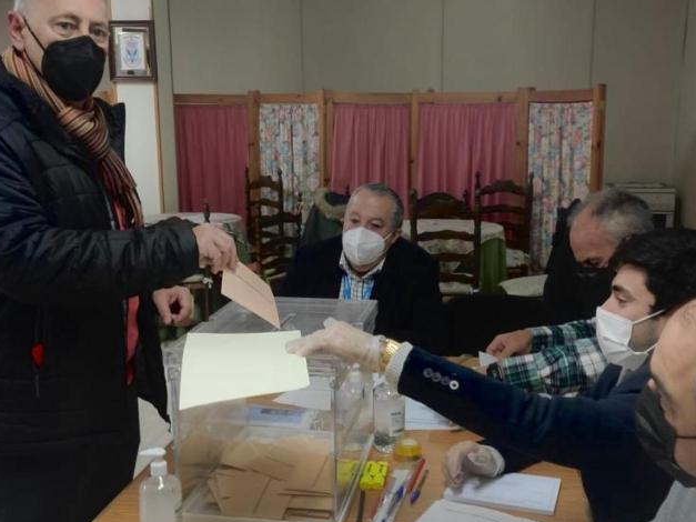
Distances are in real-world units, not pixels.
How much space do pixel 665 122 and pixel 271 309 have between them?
20.5 feet

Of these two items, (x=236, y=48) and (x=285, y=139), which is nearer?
(x=285, y=139)

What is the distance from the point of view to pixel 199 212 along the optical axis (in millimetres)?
6022

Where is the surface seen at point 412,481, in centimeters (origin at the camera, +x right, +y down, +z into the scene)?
(12, 42, 150)

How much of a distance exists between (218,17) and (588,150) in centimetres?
362

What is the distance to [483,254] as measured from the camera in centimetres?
531

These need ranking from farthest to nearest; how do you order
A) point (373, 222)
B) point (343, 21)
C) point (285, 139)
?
point (343, 21)
point (285, 139)
point (373, 222)

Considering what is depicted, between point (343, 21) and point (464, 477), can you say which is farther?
point (343, 21)

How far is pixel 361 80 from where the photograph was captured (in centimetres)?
717

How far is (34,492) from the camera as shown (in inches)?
58.7

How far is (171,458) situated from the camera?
1.61 m

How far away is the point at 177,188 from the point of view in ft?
20.0

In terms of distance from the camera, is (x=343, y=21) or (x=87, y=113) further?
(x=343, y=21)

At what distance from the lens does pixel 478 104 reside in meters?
5.77

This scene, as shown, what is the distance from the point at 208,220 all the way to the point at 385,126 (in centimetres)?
173

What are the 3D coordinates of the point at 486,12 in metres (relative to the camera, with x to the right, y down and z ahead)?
(1.20, -2.14, 6.89)

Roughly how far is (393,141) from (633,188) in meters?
2.09

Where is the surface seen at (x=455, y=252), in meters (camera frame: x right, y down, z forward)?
(0.72, -0.05, 5.25)

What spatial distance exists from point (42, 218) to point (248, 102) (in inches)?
189

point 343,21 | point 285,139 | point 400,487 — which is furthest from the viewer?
point 343,21

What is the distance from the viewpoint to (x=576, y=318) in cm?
291

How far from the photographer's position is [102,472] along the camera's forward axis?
1.60m

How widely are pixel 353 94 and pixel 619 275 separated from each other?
14.5ft
